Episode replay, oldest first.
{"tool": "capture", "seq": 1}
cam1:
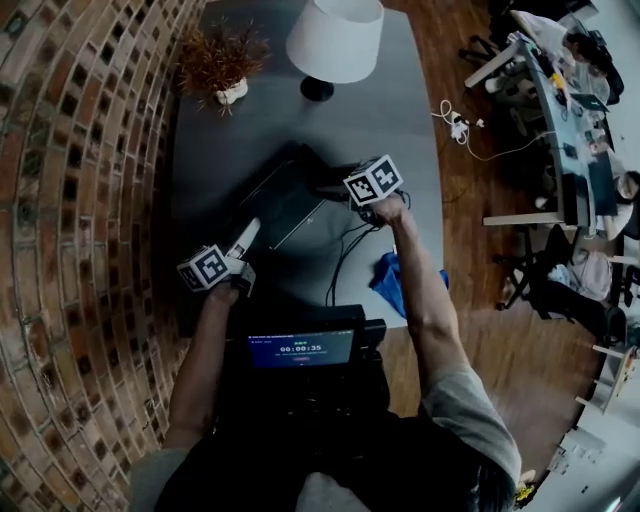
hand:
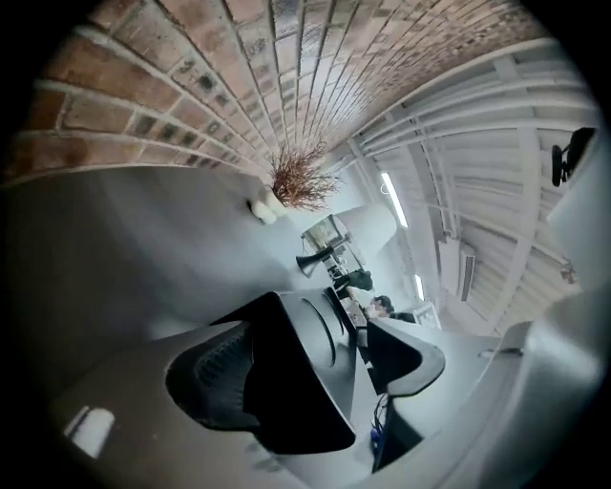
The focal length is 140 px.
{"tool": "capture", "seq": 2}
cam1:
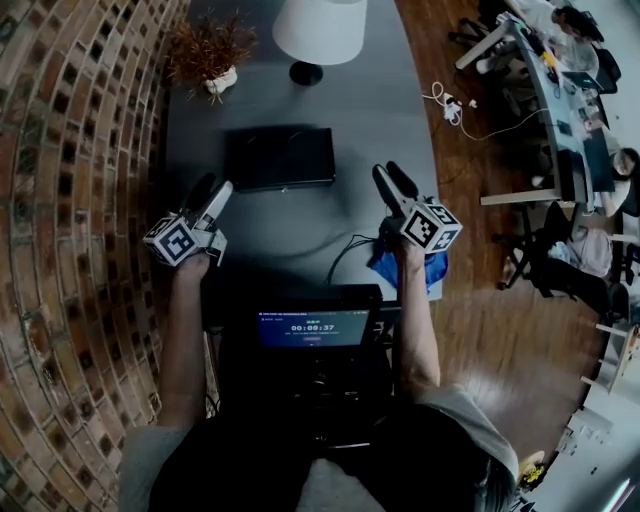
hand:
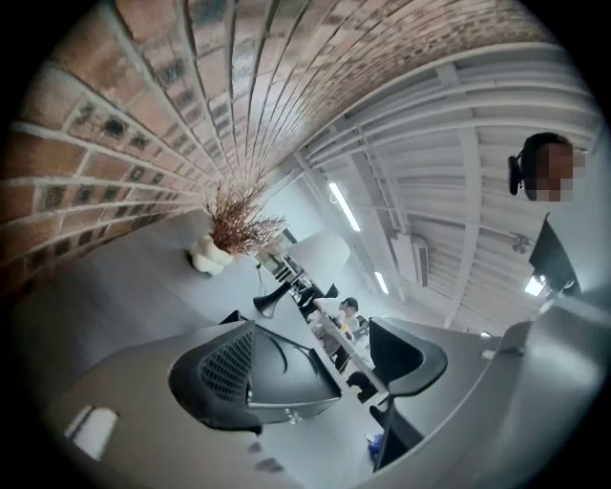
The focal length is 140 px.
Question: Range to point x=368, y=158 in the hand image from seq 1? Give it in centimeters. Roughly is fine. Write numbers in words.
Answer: Two hundred seventy-seven centimetres.

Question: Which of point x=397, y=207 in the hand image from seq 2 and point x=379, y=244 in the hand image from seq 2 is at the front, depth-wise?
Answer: Point x=397, y=207 in the hand image from seq 2.

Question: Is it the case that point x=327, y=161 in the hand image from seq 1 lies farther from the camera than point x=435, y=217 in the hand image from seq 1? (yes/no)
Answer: Yes.

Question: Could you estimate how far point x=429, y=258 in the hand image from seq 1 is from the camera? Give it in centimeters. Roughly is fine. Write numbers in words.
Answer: Two hundred seventy-four centimetres.

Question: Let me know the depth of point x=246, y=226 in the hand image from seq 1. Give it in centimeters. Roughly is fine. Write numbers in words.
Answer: Thirty-two centimetres.

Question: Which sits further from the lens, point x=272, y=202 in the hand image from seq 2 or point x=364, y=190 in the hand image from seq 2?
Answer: Point x=272, y=202 in the hand image from seq 2.

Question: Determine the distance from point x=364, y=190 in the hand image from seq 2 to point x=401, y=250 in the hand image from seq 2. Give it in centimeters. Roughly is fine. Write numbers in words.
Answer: One hundred forty-five centimetres.

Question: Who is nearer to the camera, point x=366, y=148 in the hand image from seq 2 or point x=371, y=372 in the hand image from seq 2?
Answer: Point x=371, y=372 in the hand image from seq 2.

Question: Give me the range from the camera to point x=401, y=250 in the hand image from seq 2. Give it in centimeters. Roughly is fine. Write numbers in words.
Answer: Two hundred sixty-six centimetres.

